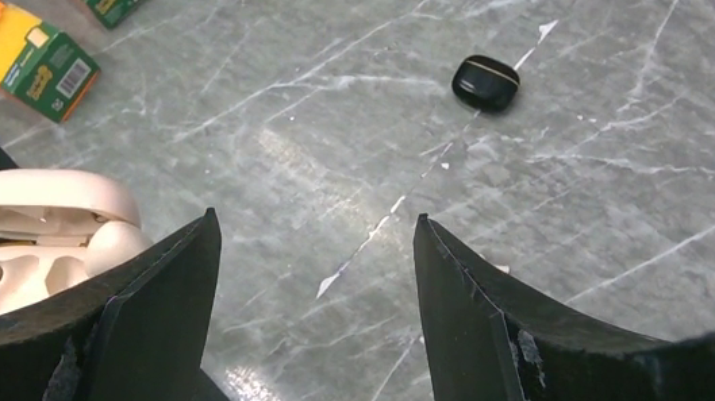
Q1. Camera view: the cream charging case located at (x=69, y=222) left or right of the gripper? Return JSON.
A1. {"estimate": "left"}

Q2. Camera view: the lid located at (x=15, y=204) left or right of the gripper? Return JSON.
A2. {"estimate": "left"}

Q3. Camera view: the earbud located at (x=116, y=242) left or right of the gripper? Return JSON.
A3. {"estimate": "left"}

